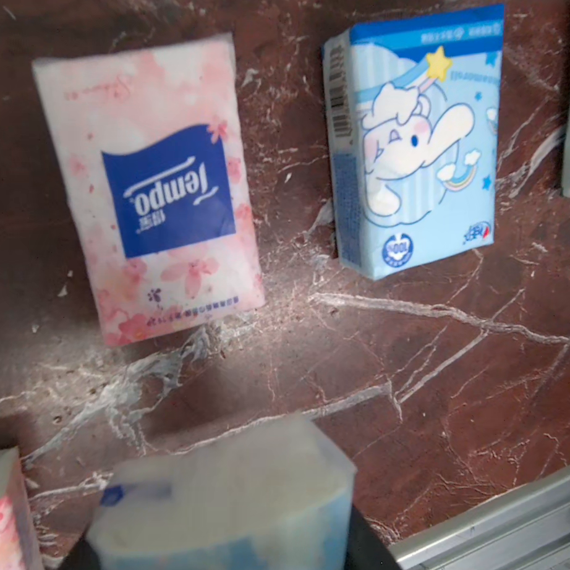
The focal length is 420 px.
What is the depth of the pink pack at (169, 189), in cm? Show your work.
Physical size ≈ 4.9 cm
Endpoints: (69, 203), (246, 179)
Size in pixels = √((246 − 69)² + (203 − 179)²) = 179 px
Distance from the camera = focal length × physical size / size in pixels = 420 × 4.9 / 179 = 11.5 cm
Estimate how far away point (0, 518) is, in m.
0.13
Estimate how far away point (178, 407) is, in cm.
16.6
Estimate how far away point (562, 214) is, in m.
0.19
